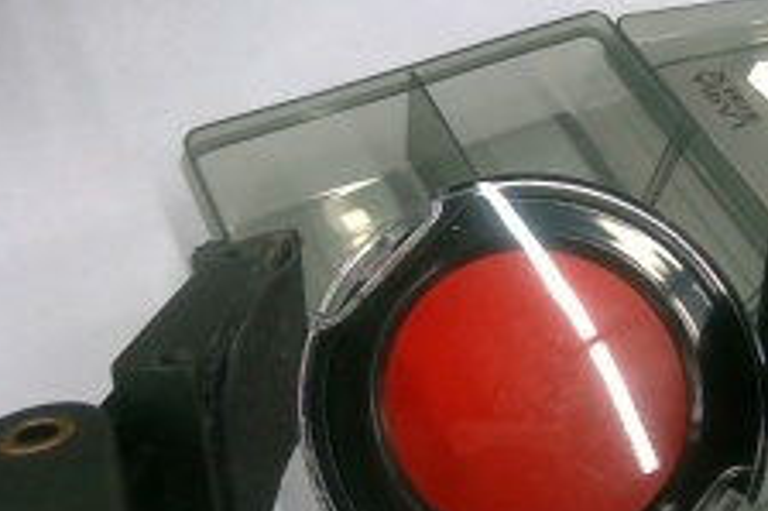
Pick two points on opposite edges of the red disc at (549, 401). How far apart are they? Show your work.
Real size ~ 3.4 cm
Endpoints: (385, 401), (687, 401)
Size in pixels = 687 - 385 = 302 px
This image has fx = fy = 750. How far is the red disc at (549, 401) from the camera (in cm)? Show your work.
Distance = focal length * real size / size in pixels = 750 * 3.4 / 302 = 8.4 cm
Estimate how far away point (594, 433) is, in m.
0.083
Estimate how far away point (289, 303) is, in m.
0.092
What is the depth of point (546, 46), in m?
0.225
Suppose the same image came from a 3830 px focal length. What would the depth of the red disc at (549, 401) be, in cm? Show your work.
Distance = focal length * real size / size in pixels = 3830 * 3.4 / 302 = 43.1 cm
